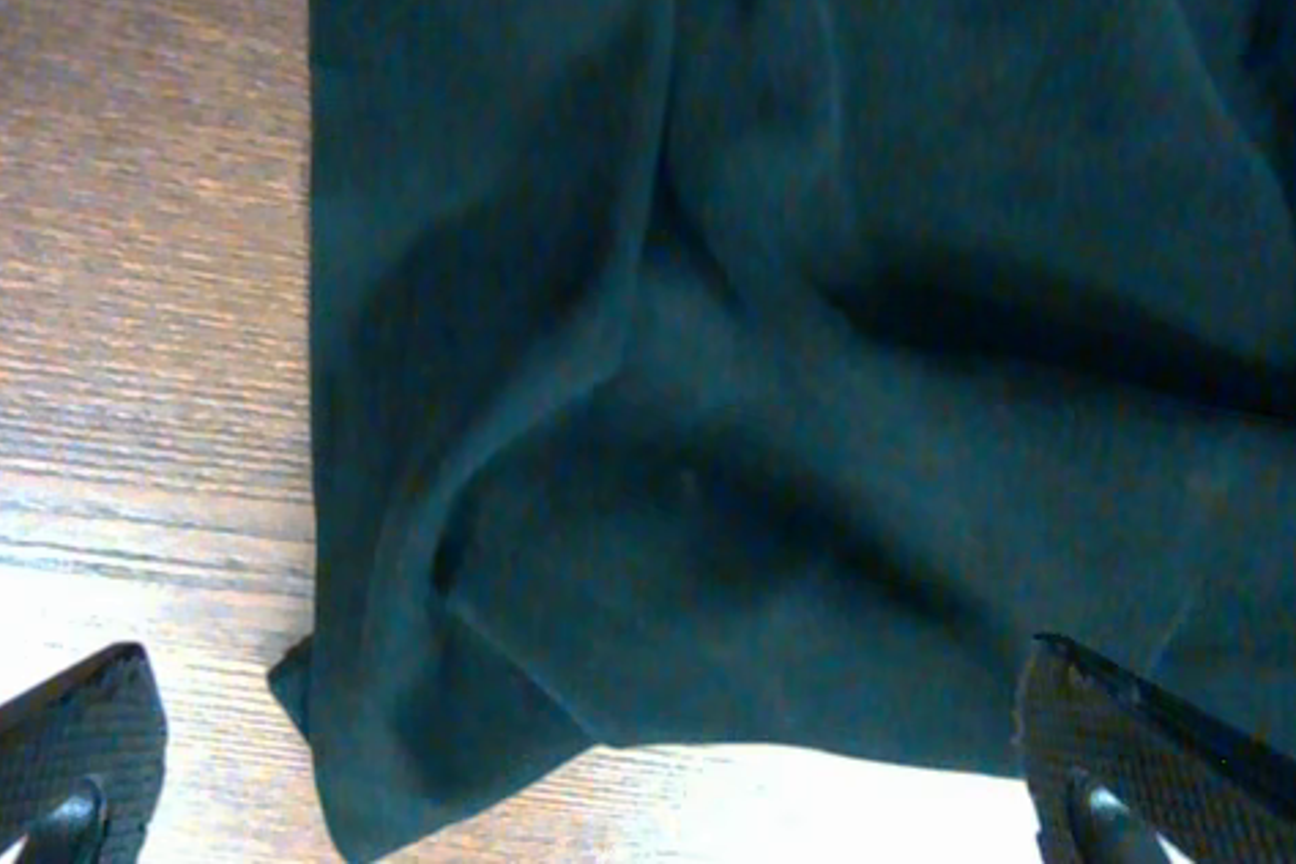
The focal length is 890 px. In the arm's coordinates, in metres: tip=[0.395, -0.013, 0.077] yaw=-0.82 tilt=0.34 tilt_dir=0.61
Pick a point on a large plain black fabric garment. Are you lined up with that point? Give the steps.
Large plain black fabric garment: pixel (895, 203)
Spot straight below the gripper: (571, 492)
Gap right in the image ~ 0.064 m
Gap up in the image ~ 0.058 m
Image right, in the arm's axes = (cos(yaw), sin(yaw)) = (cos(-0.82), sin(-0.82)) = (0.682, -0.731)
Image up, in the arm's axes = (-sin(yaw), cos(yaw)) = (0.731, 0.682)
Move = gap right * image right + gap up * image up = 0.064 * (0.682, -0.731) + 0.058 * (0.731, 0.682) = (0.086, -0.007) m
Goal = tip + move = (0.395, -0.013) + (0.086, -0.007) = (0.481, -0.020) m
Length of the move = sqrt(0.086**2 + (-0.007)**2) = 0.086 m
Lined up (within 0.02 m)? 0.086 >= 0.02, so no
